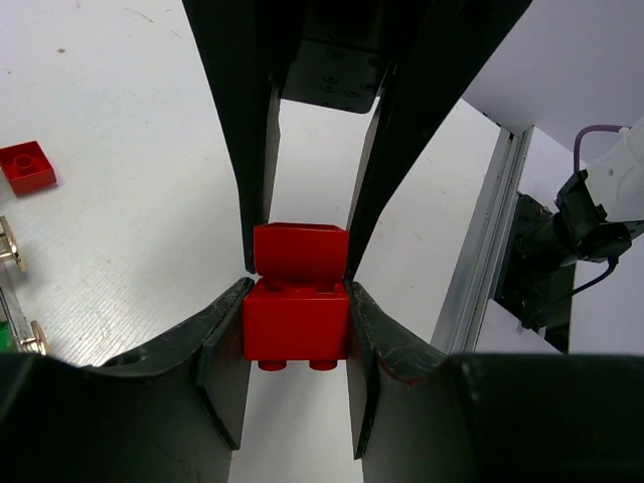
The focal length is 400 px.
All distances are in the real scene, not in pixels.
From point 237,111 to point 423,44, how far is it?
5.6 cm

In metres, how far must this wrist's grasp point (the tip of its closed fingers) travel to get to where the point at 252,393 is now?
0.21

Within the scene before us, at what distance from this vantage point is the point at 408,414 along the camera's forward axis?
0.164 feet

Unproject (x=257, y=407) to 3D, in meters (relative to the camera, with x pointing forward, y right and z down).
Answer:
(0.318, -0.046, 0.131)

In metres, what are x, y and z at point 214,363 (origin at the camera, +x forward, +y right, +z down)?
(0.085, -0.021, 0.026)

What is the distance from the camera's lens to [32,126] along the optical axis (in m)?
0.35

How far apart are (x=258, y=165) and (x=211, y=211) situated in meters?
0.26

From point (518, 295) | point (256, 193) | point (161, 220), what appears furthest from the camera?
point (518, 295)

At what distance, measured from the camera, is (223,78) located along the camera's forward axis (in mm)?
113

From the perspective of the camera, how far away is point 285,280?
137mm

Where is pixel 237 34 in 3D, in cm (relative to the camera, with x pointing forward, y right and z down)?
(10.2, -2.0, -5.5)

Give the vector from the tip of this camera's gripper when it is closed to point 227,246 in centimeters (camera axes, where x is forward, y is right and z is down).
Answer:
(22.2, -7.6, -1.6)

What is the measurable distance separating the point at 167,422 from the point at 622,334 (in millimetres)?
648

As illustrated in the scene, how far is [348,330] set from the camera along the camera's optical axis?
0.395 feet

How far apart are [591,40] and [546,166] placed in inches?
7.27

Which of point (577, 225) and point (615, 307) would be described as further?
point (615, 307)

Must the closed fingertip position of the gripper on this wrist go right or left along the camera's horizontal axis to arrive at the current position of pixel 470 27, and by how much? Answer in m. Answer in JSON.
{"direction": "right", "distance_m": 0.042}

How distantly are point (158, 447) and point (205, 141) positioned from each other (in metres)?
0.39

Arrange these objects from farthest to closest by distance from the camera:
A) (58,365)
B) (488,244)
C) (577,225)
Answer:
(488,244) > (577,225) > (58,365)

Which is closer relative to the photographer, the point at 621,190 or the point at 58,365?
the point at 58,365

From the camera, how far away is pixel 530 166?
62.5 centimetres

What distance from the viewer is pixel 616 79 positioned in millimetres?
586

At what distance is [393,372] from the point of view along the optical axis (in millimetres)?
64

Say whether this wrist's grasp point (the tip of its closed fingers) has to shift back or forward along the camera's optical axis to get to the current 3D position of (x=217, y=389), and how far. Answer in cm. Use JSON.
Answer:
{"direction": "back", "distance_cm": 6.1}

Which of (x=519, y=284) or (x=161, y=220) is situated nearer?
(x=161, y=220)

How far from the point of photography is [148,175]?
1.222 ft

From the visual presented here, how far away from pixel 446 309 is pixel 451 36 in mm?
380
